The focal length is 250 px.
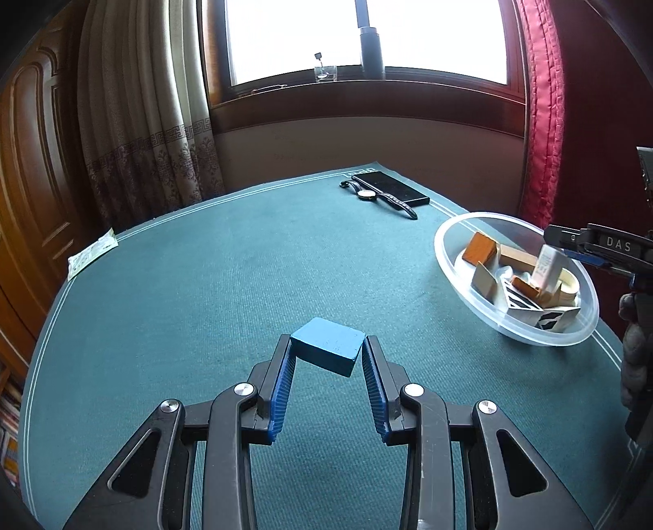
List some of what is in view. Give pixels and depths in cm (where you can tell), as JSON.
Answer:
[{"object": "green table mat", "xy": [203, 285], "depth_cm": 27.2}, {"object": "paper slip", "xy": [91, 252]}, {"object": "black phone", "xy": [392, 187], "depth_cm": 43.2}, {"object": "wristwatch", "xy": [367, 195], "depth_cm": 41.4}, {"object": "clear plastic bowl", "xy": [449, 260]}, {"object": "blue block", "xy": [328, 344], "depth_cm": 10.6}]

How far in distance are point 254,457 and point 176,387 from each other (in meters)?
0.093

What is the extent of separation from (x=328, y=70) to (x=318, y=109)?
5.62 inches

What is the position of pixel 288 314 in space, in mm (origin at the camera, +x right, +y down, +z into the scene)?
(-36, 35, 233)

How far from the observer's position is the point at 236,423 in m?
0.061

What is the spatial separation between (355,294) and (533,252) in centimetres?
27.6

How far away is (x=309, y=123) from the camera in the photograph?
2.170 feet

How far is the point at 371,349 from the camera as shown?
0.347 ft

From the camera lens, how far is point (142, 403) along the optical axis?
156 millimetres

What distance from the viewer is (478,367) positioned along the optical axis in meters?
0.170

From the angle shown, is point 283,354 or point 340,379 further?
point 340,379

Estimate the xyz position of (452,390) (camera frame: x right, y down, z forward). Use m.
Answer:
(0.096, 0.087, 0.159)

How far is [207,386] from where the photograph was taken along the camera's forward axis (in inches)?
6.90

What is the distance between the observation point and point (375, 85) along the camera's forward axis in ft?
1.777

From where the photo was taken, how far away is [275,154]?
75.0 centimetres

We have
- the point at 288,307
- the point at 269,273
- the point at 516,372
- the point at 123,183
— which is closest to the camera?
the point at 516,372

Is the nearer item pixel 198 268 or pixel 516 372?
pixel 516 372

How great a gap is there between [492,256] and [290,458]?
0.311 meters
